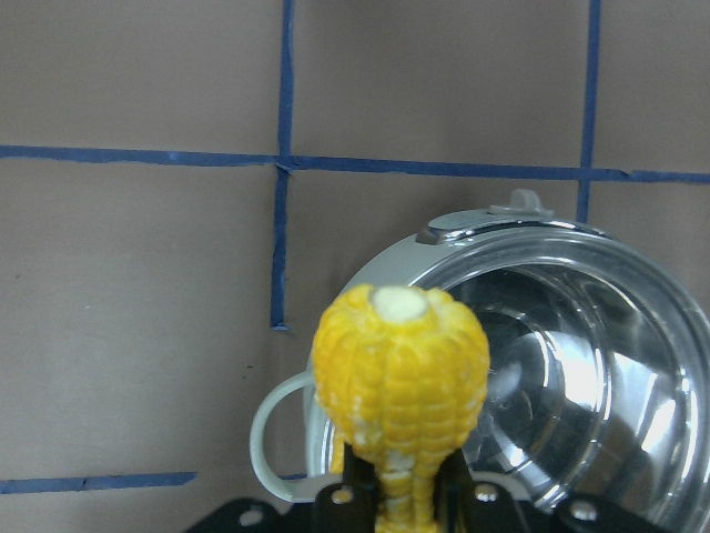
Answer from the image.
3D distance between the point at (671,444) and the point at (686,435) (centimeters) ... 1.0
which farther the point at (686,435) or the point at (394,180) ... point at (394,180)
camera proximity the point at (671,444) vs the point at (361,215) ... point at (671,444)
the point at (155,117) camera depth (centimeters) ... 36.9
